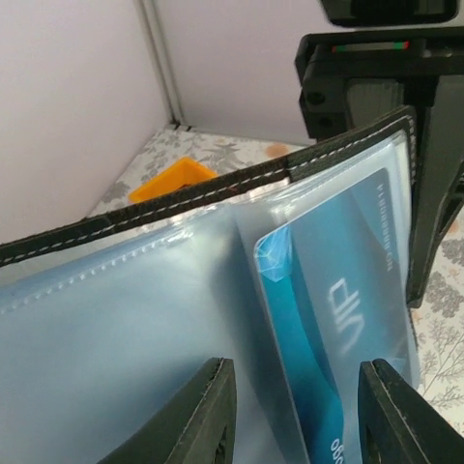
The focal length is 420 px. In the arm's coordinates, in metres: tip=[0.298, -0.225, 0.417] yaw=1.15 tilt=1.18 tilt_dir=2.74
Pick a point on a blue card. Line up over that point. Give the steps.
Blue card: at (326, 258)
Where the gripper would land: (299, 394)
Error right in the picture ≈ 0.008 m
Error up in the picture ≈ 0.027 m
Picture right, in the arm's axes = (cos(yaw), sin(yaw)) = (cos(1.15), sin(1.15)) = (0.408, 0.913)
Picture up, in the arm's axes = (-sin(yaw), cos(yaw)) = (-0.913, 0.408)
Move = error right * picture right + error up * picture up = 0.008 * (0.408, 0.913) + 0.027 * (-0.913, 0.408) = (-0.021, 0.018) m
New position = tip + move = (0.298, -0.225) + (-0.021, 0.018) = (0.277, -0.207) m
Distance to move = sqrt((-0.021)^2 + 0.018^2) = 0.028 m
Lined up before the move (within 0.02 m)? 0.028 >= 0.02, so no
